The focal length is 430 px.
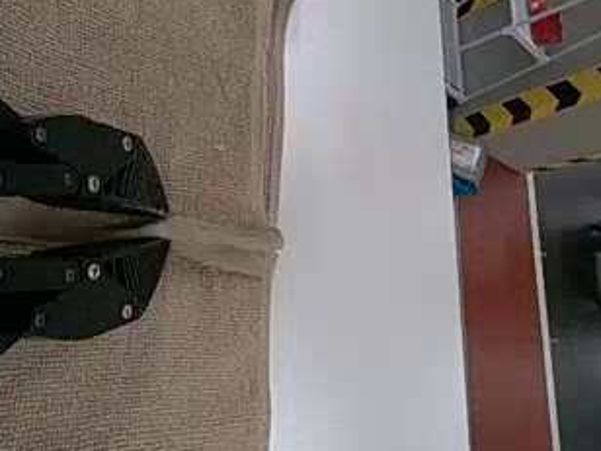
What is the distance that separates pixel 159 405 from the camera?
0.194 m

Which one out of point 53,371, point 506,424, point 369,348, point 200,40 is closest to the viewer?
point 53,371

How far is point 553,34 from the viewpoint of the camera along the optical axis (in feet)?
5.264

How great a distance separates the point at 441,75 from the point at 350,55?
0.441 feet

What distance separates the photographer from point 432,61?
1.344 feet

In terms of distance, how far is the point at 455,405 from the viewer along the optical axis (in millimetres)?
347

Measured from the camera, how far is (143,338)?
19.5cm

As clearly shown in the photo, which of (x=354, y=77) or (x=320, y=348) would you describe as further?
(x=354, y=77)

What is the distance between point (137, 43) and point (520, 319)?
2.542 m

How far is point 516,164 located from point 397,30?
2352mm

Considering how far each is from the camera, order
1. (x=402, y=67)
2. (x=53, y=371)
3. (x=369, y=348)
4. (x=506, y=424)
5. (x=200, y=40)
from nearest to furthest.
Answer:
1. (x=53, y=371)
2. (x=200, y=40)
3. (x=369, y=348)
4. (x=402, y=67)
5. (x=506, y=424)

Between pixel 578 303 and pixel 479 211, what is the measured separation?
4.747ft

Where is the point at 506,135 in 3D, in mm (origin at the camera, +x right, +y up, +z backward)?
(1015, 443, -2054)

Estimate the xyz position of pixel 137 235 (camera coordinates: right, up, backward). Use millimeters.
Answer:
(-72, -4, -190)

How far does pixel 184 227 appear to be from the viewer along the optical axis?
0.210m

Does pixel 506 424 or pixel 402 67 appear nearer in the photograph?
pixel 402 67

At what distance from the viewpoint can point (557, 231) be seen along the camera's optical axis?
2.891 metres

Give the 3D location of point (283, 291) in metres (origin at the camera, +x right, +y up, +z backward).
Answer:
(-0.010, -0.040, -0.256)

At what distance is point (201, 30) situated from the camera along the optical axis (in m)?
0.241

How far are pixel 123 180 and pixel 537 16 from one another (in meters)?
1.728

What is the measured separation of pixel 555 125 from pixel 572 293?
153.9 cm

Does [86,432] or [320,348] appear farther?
[320,348]

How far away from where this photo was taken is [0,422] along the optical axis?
15.9 cm
